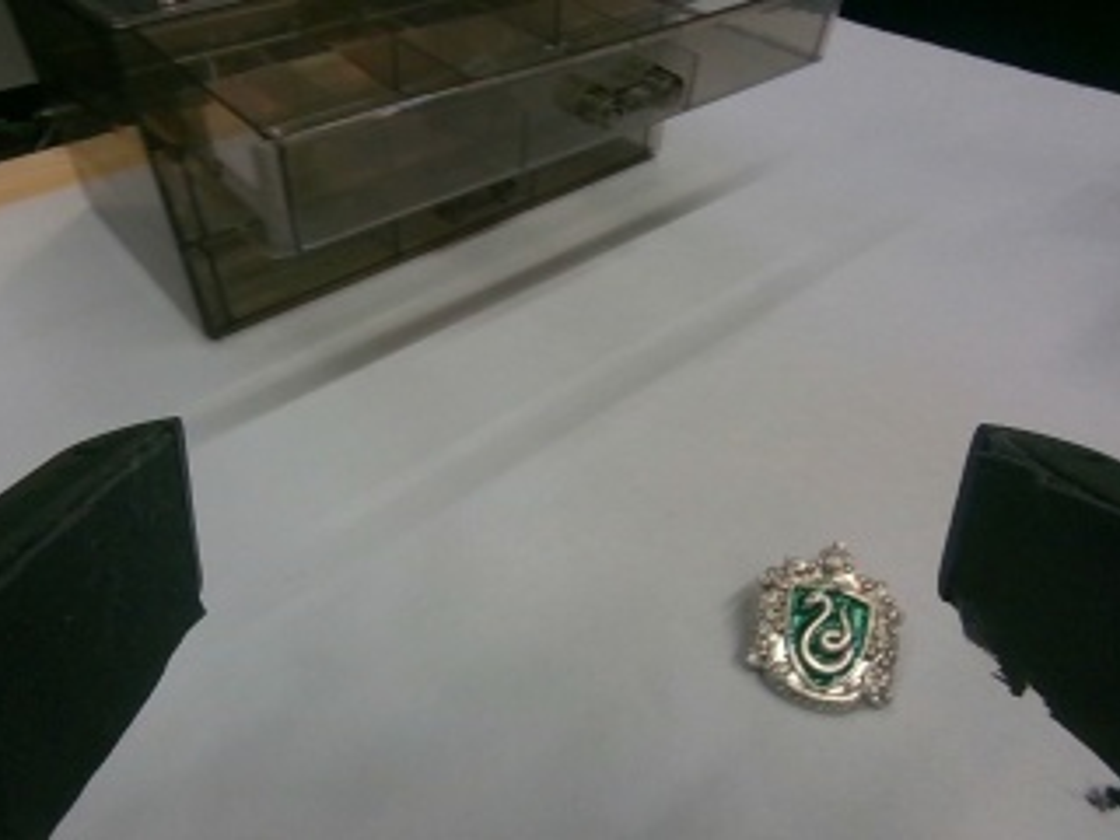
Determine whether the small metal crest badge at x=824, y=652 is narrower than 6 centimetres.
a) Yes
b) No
a
